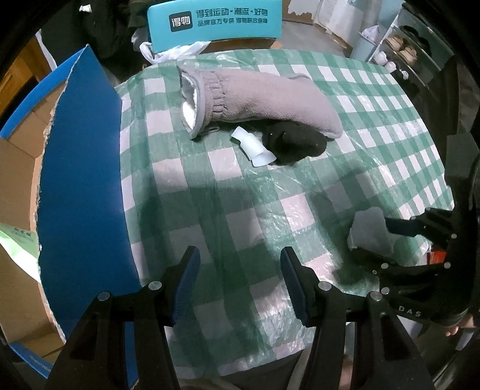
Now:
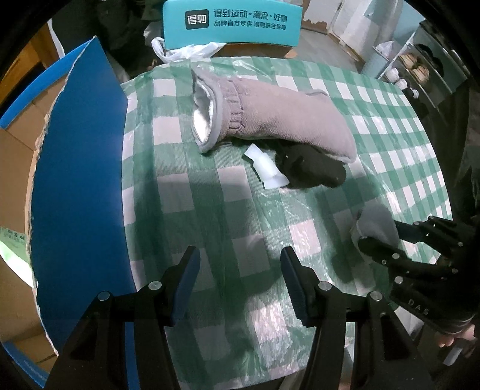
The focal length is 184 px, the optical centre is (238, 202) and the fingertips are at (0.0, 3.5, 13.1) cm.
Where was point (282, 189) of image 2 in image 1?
[271, 166]
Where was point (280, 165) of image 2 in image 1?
[267, 143]
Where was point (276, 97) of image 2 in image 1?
[256, 81]
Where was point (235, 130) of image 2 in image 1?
[219, 113]
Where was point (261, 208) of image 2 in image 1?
[252, 184]
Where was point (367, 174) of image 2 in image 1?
[357, 148]
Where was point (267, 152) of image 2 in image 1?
[253, 133]
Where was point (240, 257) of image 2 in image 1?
[234, 232]
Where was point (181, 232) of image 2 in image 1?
[178, 212]
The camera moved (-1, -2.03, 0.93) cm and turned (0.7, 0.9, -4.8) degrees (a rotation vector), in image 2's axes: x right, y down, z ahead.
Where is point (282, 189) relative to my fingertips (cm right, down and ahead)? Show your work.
Match in image 1: (271, 166)
Lens distortion: small
Without the rotation = (271, 166) rotated by (-0.7, -0.9, 4.8) degrees = (271, 171)
Shift in y = 171 - 189 = -18 px
Pixels from centre = 171 - 202 = -31 px
Depth = (focal length · move down - pixels from centre · move ahead) / shift = (184 · (-2.03) - (-31) · 0.93) / (-18) = (-373.52 - (-28.83)) / (-18) = -344.69 / (-18) = 19.1 cm
Right of the camera = (x - centre x) · depth / focal length = (282 - 238) · 19.1 / 184 = 4.6 cm
Down from the camera = (y - centre y) · depth / focal length = (189 - 202) · 19.1 / 184 = -1.3 cm
From the fingertips = (right, down, depth) - fingertips = (4.6, -1.3, 19.1) - (0.0, 3.5, 13.1) = (4.6, -4.8, 6.0) cm
Would the fingertips close on that exact spot? no
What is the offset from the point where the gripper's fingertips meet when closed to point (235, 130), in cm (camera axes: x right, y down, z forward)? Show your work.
Match in image 1: (219, 113)
Lens distortion: too large to triangulate
Depth ≈ 14.5 cm
Right of the camera ≈ -0.3 cm
Down from the camera ≈ -6.0 cm
From the fingertips = (right, down, depth) - fingertips = (-0.3, -6.0, 14.5) - (0.0, 3.5, 13.1) = (-0.3, -9.5, 1.4) cm
Would the fingertips close on that exact spot? no
